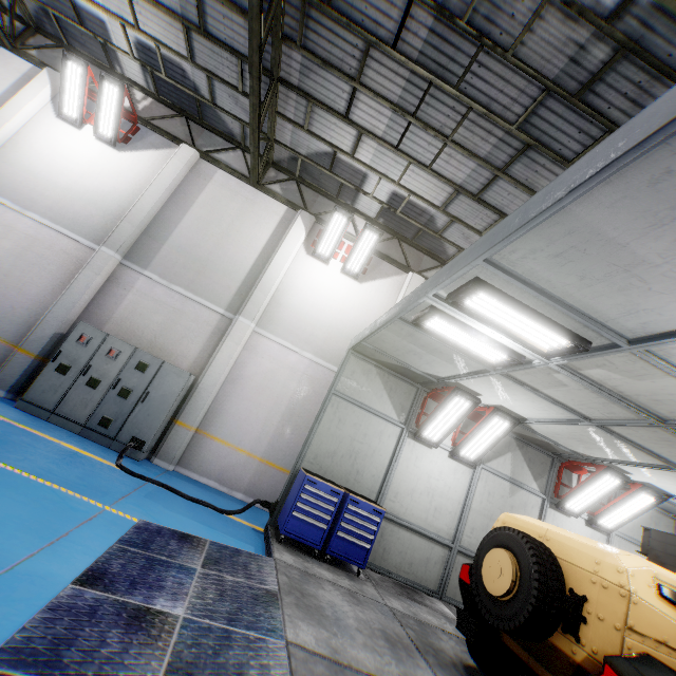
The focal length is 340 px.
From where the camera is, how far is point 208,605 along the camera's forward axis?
11.0 feet

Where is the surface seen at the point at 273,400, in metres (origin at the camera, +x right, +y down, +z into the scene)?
(-1.76, 1.70, 9.16)

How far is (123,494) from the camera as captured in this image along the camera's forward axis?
5.38 meters

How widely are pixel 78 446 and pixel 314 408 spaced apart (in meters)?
5.22

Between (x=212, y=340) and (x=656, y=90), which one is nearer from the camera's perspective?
(x=656, y=90)

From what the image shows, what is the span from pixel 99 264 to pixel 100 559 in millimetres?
7582

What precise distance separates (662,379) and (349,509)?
5093mm

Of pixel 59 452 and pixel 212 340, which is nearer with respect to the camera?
pixel 59 452

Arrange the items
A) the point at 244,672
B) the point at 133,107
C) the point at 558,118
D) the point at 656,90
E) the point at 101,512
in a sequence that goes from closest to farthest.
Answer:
the point at 244,672
the point at 101,512
the point at 656,90
the point at 558,118
the point at 133,107

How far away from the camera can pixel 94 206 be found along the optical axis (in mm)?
9172

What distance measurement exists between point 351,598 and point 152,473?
4777 mm

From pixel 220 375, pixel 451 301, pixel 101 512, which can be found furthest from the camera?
pixel 220 375

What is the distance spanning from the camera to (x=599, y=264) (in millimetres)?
2904

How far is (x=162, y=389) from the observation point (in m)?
7.98

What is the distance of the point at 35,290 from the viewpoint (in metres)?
8.39

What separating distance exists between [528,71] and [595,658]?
8.17 meters

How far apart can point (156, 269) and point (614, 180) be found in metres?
9.72

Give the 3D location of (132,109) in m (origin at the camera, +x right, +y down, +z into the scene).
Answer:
(-5.80, -6.46, 9.55)

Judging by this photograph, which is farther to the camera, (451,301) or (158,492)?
(158,492)

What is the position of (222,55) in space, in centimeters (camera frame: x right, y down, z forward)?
(-282, -688, 823)

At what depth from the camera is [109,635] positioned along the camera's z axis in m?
2.54

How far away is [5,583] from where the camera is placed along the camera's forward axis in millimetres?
2646

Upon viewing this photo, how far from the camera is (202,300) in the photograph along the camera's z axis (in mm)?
9297
